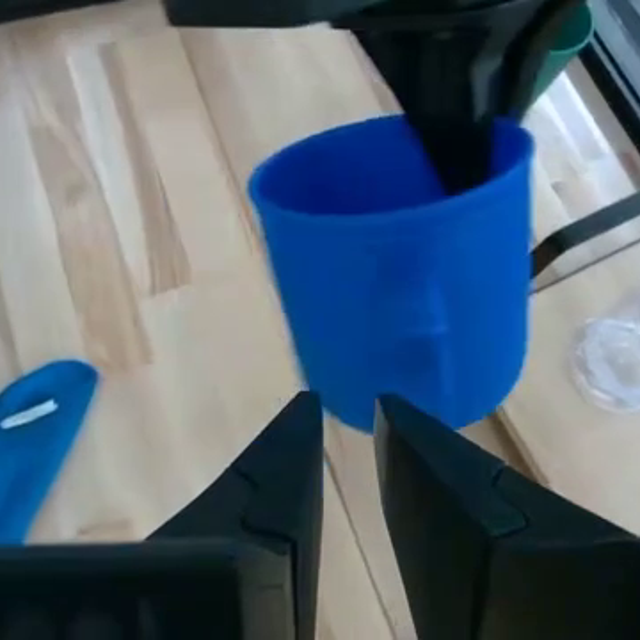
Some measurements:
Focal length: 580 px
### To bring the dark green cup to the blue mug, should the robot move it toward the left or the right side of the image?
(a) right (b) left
b

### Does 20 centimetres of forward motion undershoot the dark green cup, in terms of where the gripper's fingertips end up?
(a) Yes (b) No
a

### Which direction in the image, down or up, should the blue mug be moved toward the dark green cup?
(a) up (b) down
a

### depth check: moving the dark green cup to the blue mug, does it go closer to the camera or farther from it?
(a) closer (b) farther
a

